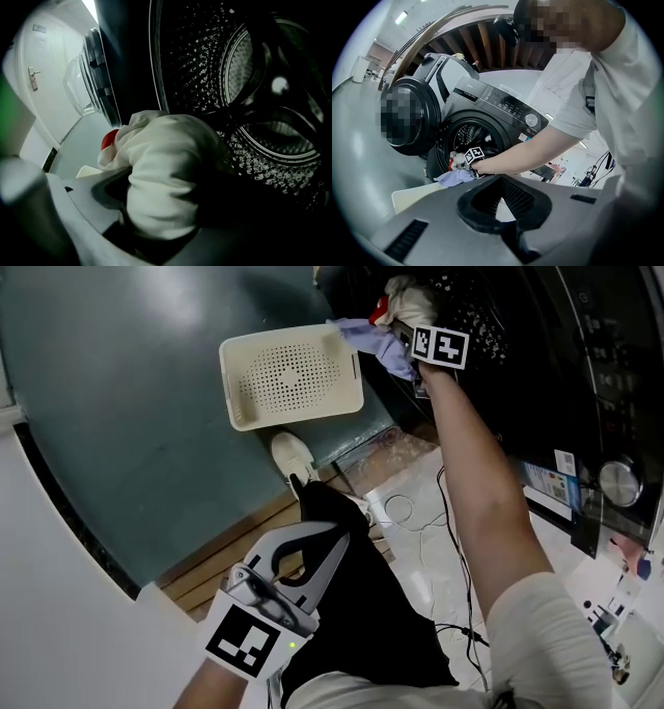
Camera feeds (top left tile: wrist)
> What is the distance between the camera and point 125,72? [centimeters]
The camera is 11.7 centimeters from point 125,72.
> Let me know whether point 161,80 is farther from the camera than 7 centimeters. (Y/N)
Y
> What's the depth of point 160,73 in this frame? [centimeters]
Maybe 13.6 centimeters.
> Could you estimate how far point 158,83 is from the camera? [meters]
About 0.144 meters.
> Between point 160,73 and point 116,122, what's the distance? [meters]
approx 0.228 meters
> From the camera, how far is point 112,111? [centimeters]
I'd estimate 22.0 centimeters.
